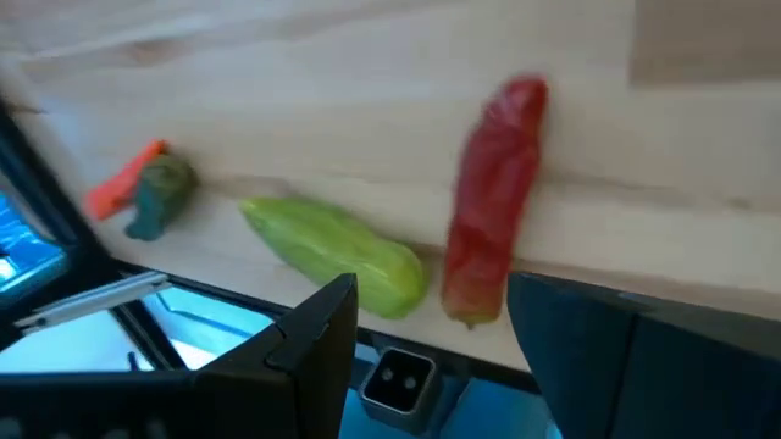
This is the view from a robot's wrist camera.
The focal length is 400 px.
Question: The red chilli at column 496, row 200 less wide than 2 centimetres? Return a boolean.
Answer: False

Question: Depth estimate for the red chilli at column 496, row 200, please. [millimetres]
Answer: 166 millimetres

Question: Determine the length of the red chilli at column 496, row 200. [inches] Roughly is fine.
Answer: 5 inches

